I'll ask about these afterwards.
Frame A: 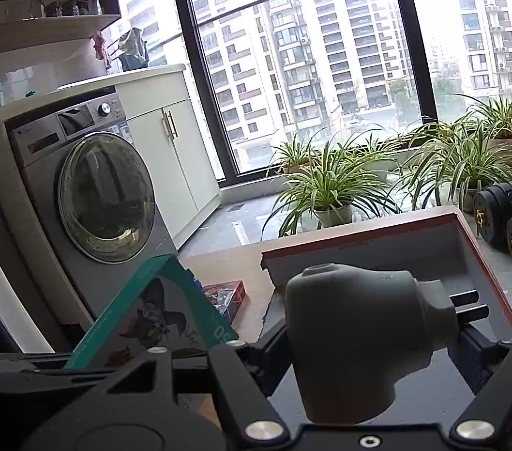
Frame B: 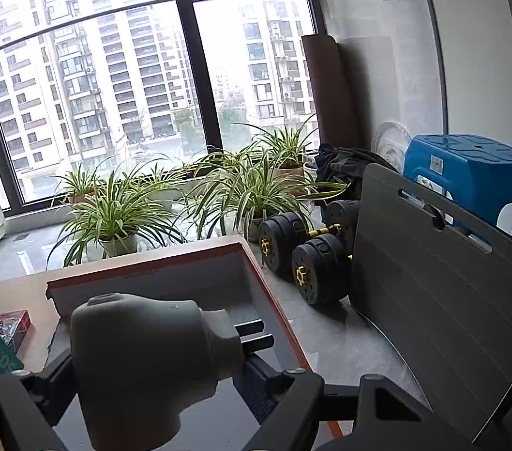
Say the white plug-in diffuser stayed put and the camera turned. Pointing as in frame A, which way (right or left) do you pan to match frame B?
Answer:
right
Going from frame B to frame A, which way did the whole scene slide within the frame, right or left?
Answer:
right
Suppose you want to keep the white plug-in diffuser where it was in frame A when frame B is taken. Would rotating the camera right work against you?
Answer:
yes
